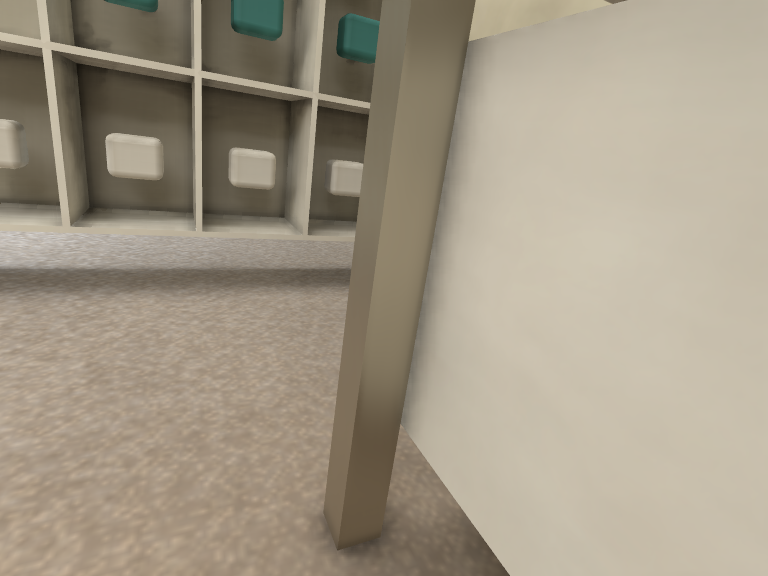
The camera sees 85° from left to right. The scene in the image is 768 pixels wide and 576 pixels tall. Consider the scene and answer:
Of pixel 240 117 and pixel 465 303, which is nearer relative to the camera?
pixel 465 303

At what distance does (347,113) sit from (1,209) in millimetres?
1054

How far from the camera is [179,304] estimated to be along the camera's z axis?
114.1 cm

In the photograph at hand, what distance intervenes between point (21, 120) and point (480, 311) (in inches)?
55.48

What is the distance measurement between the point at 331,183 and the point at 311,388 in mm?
736

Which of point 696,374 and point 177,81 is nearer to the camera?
point 696,374

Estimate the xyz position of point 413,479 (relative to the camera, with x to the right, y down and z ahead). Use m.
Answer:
(0.046, 0.301, 0.651)

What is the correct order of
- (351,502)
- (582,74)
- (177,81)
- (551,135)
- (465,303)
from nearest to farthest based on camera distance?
(582,74), (551,135), (465,303), (351,502), (177,81)

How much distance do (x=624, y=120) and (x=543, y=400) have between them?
0.186 meters

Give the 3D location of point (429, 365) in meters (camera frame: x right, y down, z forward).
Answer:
(0.047, 0.080, 0.429)

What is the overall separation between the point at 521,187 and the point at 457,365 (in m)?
0.169

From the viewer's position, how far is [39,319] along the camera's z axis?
961mm

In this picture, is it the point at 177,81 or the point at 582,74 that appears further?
the point at 177,81

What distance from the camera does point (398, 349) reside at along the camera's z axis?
1.474 feet

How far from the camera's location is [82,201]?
3.858 feet

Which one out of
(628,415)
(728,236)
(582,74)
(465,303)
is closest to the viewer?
(728,236)

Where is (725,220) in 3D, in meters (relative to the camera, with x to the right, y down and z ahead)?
(0.159, -0.031, 0.193)

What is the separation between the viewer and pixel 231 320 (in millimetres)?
1092

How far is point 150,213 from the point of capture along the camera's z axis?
4.259ft

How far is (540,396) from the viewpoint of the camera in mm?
296

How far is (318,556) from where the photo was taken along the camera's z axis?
51.1 centimetres

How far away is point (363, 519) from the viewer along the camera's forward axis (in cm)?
52.1

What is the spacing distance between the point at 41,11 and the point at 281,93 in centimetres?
52.8
